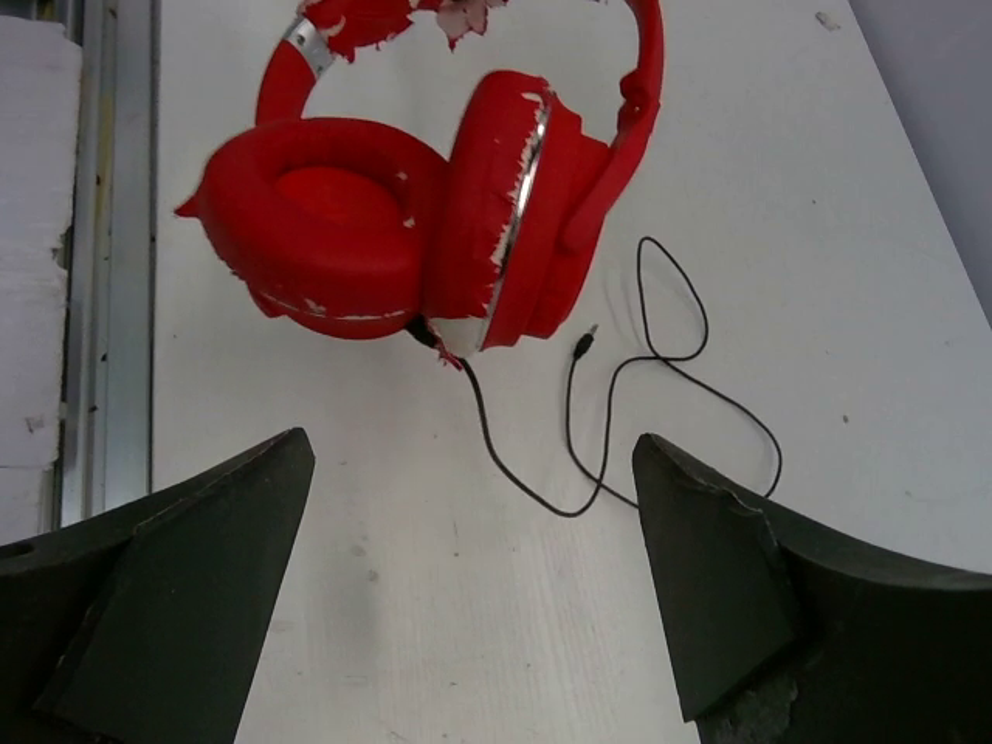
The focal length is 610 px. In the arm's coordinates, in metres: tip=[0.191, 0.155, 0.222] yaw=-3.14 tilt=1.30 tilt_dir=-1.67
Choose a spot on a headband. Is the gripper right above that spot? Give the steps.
Headband: pixel (329, 30)
Where the gripper would land: (356, 548)
Gap right in the image: about -0.052 m
Gap up in the image: about 0.200 m
Image right, in the arm's axes = (cos(yaw), sin(yaw)) = (cos(-3.14), sin(-3.14)) = (-1.000, -0.002)
Image up, in the arm's axes = (-sin(yaw), cos(yaw)) = (0.002, -1.000)
Move = gap right * image right + gap up * image up = -0.052 * (-1.000, -0.002) + 0.200 * (0.002, -1.000) = (0.052, -0.200) m
Target = tip + move = (0.191, 0.155) + (0.052, -0.200) = (0.243, -0.045) m
Length of the move = sqrt(0.052^2 + (-0.200)^2) = 0.207 m
Lined up (within 0.02 m)? 0.207 >= 0.02, so no
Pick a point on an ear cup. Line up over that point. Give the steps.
Ear cup: pixel (318, 208)
Where the gripper would land: (356, 548)
Gap right in the image: about -0.045 m
Gap up in the image: about 0.084 m
Image right, in the arm's axes = (cos(yaw), sin(yaw)) = (cos(-3.14), sin(-3.14)) = (-1.000, -0.002)
Image up, in the arm's axes = (-sin(yaw), cos(yaw)) = (0.002, -1.000)
Move = gap right * image right + gap up * image up = -0.045 * (-1.000, -0.002) + 0.084 * (0.002, -1.000) = (0.045, -0.084) m
Target = tip + move = (0.191, 0.155) + (0.045, -0.084) = (0.236, 0.071) m
Length of the move = sqrt(0.045^2 + (-0.084)^2) = 0.095 m
Lined up already (within 0.02 m)? 0.095 >= 0.02, so no
